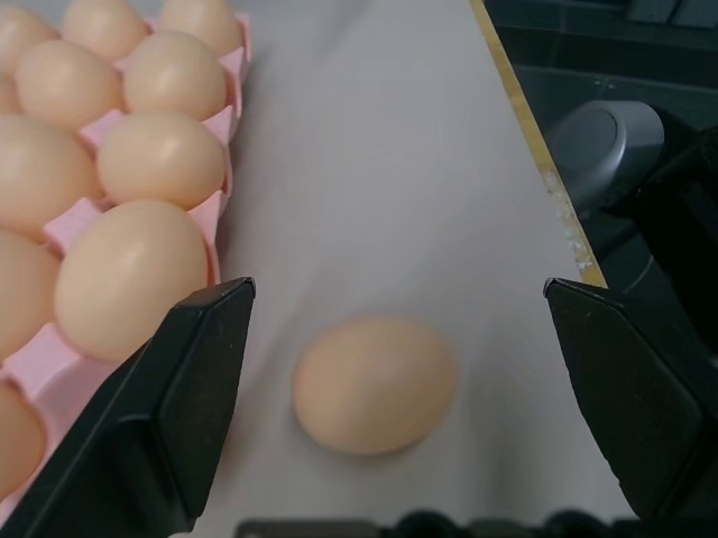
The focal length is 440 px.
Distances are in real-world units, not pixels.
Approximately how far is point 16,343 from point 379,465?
0.359ft

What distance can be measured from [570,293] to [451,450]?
0.204ft

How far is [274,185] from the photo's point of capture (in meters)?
0.191

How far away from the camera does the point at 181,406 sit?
0.064 m

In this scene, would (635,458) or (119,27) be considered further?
(119,27)

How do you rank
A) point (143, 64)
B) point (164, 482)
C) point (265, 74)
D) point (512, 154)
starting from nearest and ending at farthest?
point (164, 482) < point (143, 64) < point (512, 154) < point (265, 74)

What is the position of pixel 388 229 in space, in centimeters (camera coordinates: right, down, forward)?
(1.2, -1.7, 17.5)

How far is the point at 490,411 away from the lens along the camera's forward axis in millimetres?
132

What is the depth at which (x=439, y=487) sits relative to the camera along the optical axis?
0.122m

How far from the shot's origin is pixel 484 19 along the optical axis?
9.89 inches

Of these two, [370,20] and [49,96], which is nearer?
[49,96]

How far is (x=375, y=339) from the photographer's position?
117 mm

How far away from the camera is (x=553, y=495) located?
0.393ft

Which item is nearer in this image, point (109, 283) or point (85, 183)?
point (109, 283)

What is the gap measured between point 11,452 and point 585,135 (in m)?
0.415

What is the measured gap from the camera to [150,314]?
0.119m

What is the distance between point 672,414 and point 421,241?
0.115 m

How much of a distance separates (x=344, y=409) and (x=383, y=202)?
9.8cm

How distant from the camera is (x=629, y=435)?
0.072m

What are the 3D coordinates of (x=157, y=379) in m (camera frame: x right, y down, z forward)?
(-0.029, 0.015, 0.063)

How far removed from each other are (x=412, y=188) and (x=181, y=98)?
0.097 meters

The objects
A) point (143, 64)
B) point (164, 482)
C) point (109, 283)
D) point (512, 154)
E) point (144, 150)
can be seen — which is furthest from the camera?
point (512, 154)

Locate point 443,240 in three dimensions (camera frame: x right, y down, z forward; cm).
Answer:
(3.3, -1.2, 17.0)
